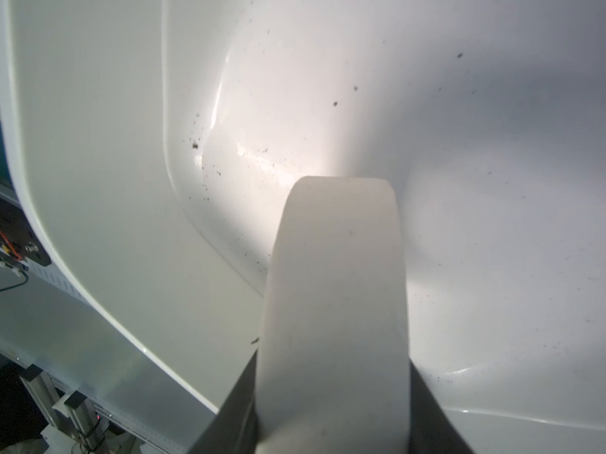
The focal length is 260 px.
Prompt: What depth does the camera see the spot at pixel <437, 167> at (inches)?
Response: 5.4

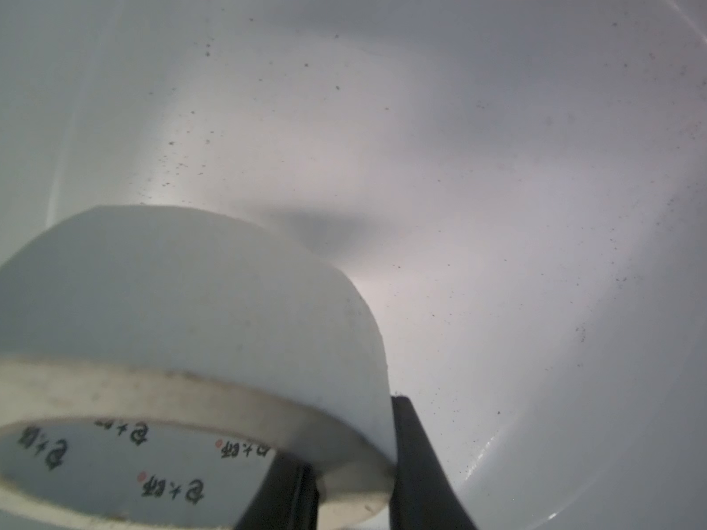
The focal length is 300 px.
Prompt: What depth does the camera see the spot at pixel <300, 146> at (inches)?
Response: 6.3

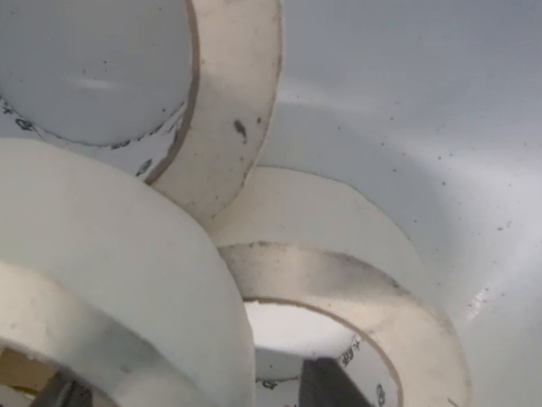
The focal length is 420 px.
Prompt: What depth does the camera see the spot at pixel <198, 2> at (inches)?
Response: 3.2

